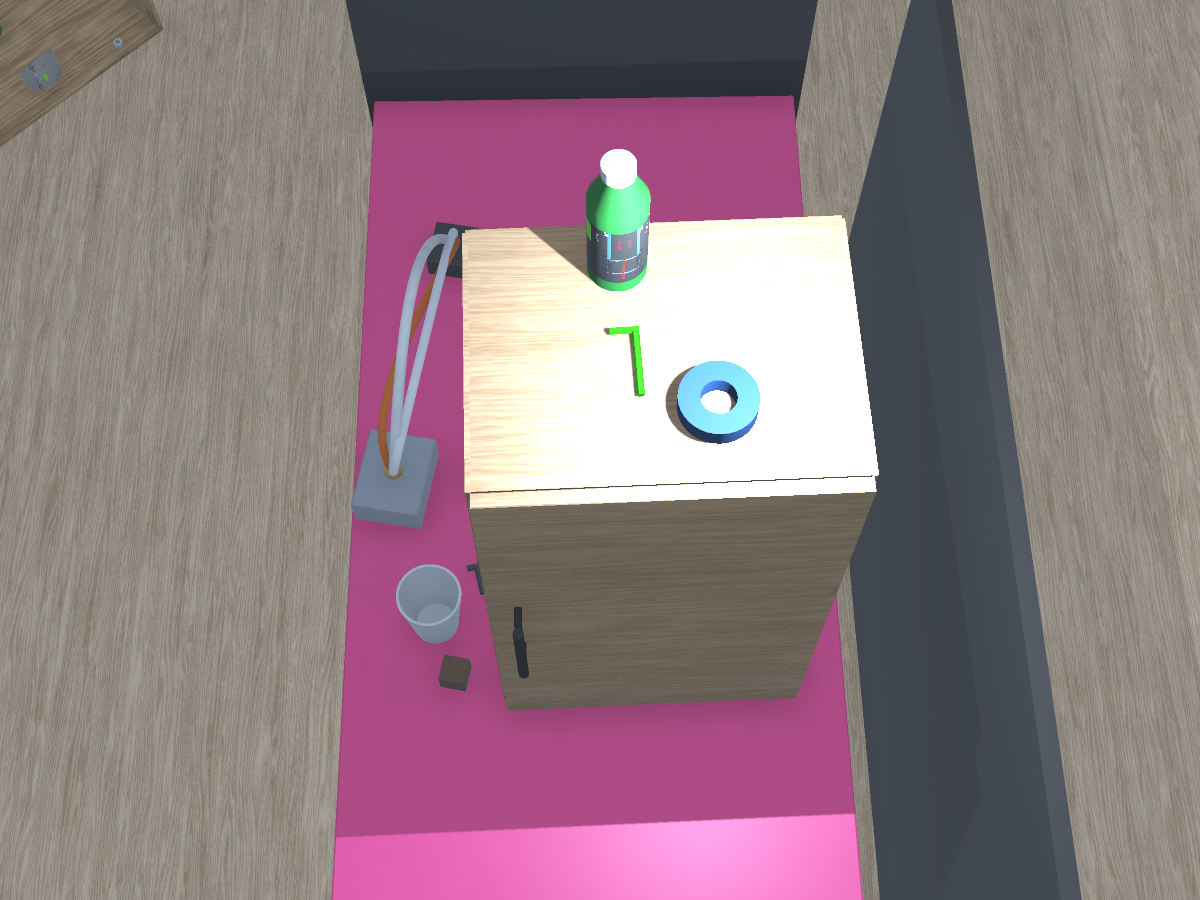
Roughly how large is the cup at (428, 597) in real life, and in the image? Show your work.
Actual size ≈ 9.1 cm
Edges: (428, 564), (428, 641)
Apparent size = 641 - 564 = 77 px
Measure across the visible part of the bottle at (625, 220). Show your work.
Actual size ≈ 5.2 cm
Edges: (586, 220), (648, 220)
Apparent size = 648 - 586 = 62 px
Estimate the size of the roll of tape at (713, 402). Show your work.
Actual size ≈ 7.0 cm
Edges: (677, 402), (759, 402)
Apparent size = 759 - 677 = 82 px
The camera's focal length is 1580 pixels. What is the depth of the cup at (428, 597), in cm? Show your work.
Distance from the camera = focal length * actual size / apparent size = 1580 * 9.1 / 77 = 186.7 cm
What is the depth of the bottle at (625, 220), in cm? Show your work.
Distance from the camera = focal length * actual size / apparent size = 1580 * 5.2 / 62 = 132.5 cm
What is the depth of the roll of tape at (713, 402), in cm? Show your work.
Distance from the camera = focal length * actual size / apparent size = 1580 * 7.0 / 82 = 134.9 cm
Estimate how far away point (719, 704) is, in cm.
188.0
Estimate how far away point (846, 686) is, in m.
2.60
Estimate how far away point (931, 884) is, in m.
2.07
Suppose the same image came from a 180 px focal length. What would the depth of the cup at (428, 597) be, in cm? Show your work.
Distance from the camera = focal length * actual size / apparent size = 180 * 9.1 / 77 = 21.3 cm
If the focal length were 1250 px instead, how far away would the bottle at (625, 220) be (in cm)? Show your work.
Distance from the camera = focal length * actual size / apparent size = 1250 * 5.2 / 62 = 104.8 cm
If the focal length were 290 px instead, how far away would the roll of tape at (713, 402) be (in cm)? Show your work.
Distance from the camera = focal length * actual size / apparent size = 290 * 7.0 / 82 = 24.8 cm
